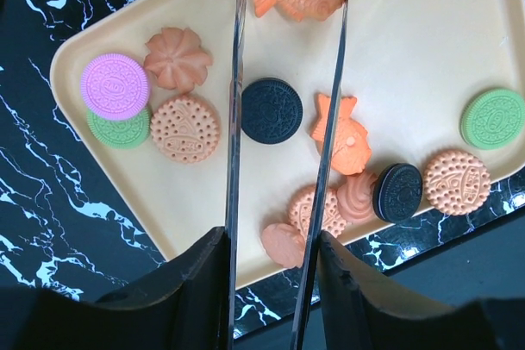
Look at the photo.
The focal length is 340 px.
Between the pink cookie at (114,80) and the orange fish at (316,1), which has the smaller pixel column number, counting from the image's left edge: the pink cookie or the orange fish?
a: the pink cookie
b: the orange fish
a
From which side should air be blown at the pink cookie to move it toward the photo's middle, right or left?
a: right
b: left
b
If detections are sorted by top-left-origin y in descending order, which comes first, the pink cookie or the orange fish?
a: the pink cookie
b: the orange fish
a
